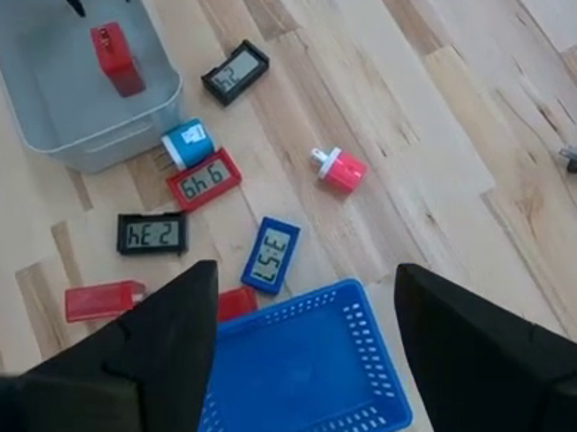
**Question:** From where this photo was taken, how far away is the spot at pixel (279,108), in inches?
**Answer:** 18.7 inches.

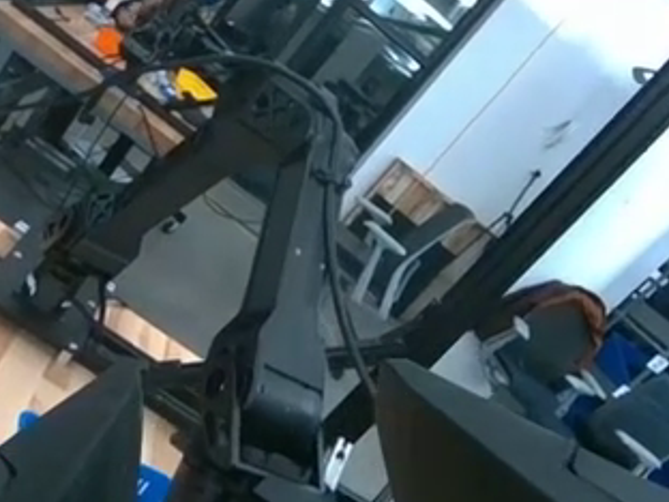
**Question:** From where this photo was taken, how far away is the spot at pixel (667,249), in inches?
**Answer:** 186.5 inches.

